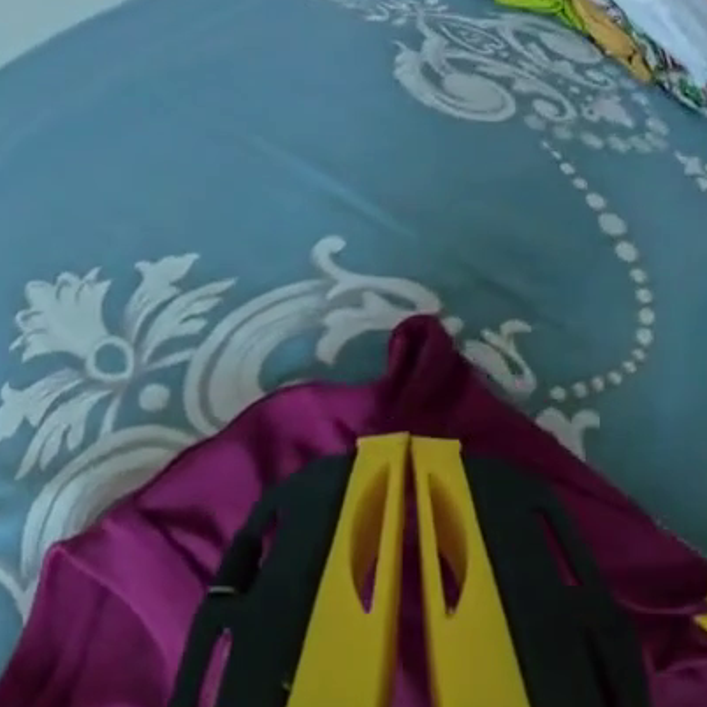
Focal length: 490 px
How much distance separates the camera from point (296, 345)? About 12.4 inches
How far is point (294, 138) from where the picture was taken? About 16.1 inches
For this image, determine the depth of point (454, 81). About 18.4 inches
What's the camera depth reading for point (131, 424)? About 11.3 inches
